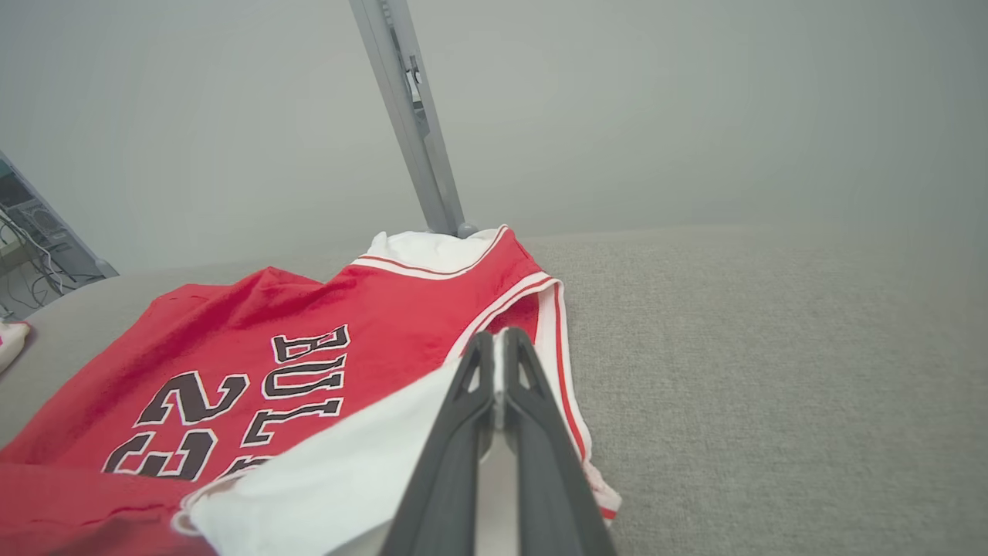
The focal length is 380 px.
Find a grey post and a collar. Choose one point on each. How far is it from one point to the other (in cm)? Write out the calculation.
Grey post: pixel (410, 115), depth ≈ 58.5 cm
Collar: pixel (450, 273), depth ≈ 31.6 cm
Difference across the image ≈ 28.4 cm
Depth difference = 58.5 - 31.6 = 26.9 cm
Distance = √(difference across the image² + depth difference²) = √(28.4² + 26.9²) = 39.1 cm
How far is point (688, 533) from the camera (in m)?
0.150
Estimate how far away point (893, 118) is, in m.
0.434
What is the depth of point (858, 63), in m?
0.412
